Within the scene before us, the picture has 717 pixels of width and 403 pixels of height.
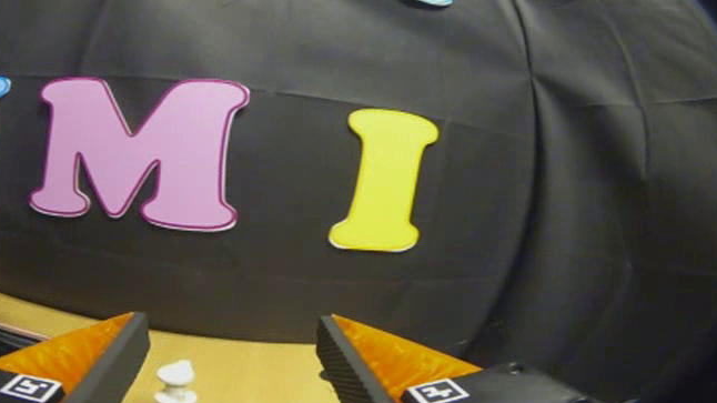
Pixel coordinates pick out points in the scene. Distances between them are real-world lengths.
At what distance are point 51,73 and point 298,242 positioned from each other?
0.582 metres

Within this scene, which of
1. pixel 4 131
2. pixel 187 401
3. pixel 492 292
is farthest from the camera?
pixel 492 292

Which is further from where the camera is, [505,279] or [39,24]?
[505,279]

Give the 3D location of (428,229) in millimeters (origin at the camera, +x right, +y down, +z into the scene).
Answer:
(138, 59, 667)

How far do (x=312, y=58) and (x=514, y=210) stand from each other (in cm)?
56.2

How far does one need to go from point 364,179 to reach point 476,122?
0.985 ft

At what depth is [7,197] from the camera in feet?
1.292

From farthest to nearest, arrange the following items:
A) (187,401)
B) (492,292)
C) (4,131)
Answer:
(492,292) → (4,131) → (187,401)

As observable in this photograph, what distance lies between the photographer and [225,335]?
1.919 ft

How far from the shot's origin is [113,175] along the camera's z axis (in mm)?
461

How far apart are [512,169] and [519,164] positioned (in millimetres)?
32

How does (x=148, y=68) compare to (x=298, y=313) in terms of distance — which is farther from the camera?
(x=298, y=313)

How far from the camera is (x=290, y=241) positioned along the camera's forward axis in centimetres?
57.4

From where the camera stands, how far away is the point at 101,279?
483mm

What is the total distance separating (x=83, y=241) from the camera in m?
0.458

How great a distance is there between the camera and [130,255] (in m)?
0.490

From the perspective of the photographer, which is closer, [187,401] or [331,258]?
[187,401]

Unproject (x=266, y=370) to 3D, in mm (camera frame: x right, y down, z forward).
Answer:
(-138, 344, 550)

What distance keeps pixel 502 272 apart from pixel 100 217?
831 millimetres

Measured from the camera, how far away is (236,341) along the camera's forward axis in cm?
62.6

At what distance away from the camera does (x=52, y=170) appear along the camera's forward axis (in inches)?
16.58

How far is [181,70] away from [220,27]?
12.3cm

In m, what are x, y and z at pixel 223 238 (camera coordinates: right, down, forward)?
(-0.215, 0.069, 0.536)
